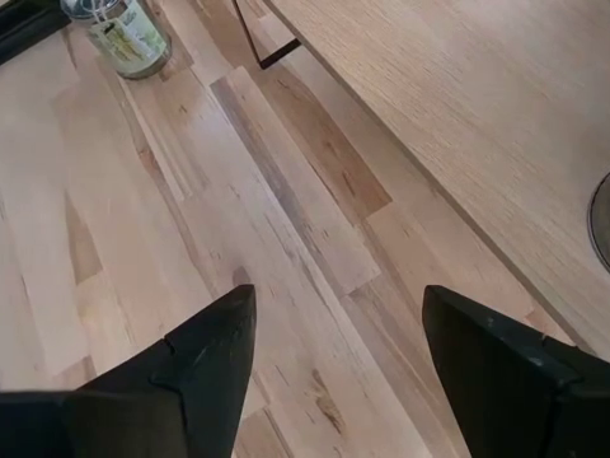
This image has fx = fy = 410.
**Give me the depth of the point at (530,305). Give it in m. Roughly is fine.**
0.32 m

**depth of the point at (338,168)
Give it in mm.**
392 mm

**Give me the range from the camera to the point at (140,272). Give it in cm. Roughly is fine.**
40 cm

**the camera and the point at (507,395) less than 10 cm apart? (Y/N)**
Y

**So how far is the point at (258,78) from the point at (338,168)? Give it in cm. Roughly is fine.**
15 cm

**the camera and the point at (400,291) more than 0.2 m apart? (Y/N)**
Y

